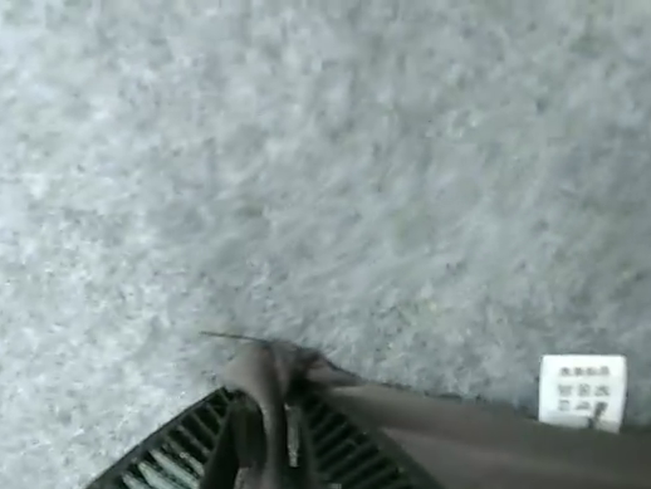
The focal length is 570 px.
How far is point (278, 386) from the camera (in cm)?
11.5
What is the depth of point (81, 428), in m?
0.129
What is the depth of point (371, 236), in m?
0.108
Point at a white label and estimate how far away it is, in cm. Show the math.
Pixel: (582, 391)
Edge pixels: (538, 394), (626, 394)
Size in the image = 626 − 538 = 88 px
True size ≈ 1.7 cm
Distance = focal length × true size ÷ size in the image = 570 × 1.7 ÷ 88 = 11.0 cm
